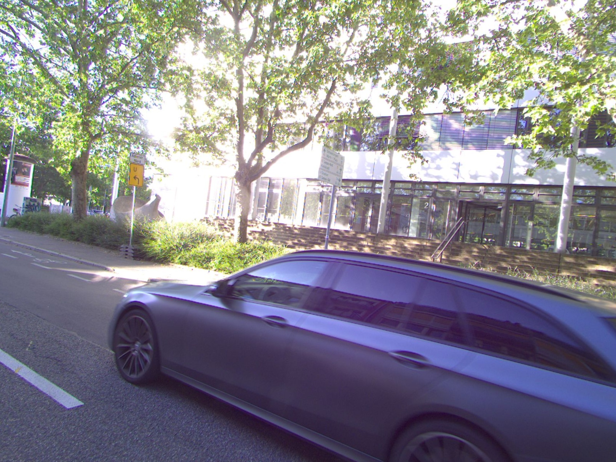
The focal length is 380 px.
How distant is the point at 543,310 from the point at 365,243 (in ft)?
50.7

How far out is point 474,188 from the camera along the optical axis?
79.6ft

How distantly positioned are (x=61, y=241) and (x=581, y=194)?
26.5 m

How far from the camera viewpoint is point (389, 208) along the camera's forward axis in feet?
73.7

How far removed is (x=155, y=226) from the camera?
1376 cm

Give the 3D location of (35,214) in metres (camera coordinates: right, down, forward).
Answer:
(-14.73, -0.86, 21.20)

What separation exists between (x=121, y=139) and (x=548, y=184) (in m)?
23.2

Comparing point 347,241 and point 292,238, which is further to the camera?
point 292,238

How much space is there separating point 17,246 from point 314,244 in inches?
457

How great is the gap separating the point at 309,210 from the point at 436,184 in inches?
354

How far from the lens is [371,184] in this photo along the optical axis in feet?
93.0

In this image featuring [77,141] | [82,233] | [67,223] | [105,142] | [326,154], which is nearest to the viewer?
[326,154]

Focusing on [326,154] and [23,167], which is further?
[23,167]

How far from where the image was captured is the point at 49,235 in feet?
57.2

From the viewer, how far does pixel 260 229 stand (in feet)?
69.2

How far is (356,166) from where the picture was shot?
23.7m

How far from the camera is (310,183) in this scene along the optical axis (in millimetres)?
26287

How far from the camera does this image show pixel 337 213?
29118 mm

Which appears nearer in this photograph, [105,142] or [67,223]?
[67,223]

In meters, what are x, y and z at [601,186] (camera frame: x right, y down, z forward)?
(13.27, -1.94, 16.71)

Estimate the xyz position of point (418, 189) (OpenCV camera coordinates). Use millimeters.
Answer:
(6433, -2307, 21830)

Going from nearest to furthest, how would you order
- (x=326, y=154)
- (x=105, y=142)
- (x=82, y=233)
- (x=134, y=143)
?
1. (x=326, y=154)
2. (x=82, y=233)
3. (x=134, y=143)
4. (x=105, y=142)

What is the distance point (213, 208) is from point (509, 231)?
22195 mm
